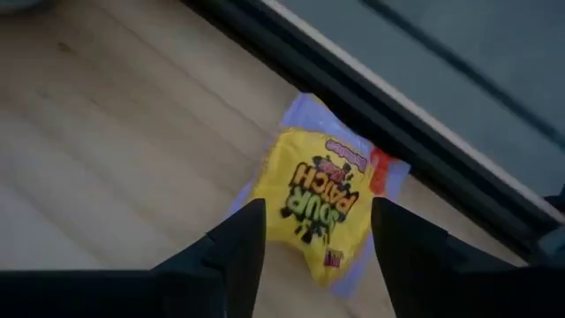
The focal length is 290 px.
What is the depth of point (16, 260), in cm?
12.9
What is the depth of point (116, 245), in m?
0.137
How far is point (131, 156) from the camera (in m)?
0.149
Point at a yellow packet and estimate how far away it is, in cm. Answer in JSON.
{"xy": [312, 181], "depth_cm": 13.7}
